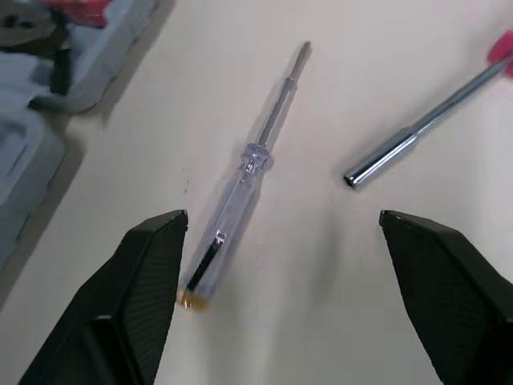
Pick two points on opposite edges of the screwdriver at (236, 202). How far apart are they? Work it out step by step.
True span ≈ 12.7 cm
Endpoints: (186, 307), (309, 53)
Span in the image = √((309 - 186)² + (307 - 53)²) = 282 px
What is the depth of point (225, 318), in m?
0.116
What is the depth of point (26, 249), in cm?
13.1
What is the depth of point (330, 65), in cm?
14.5
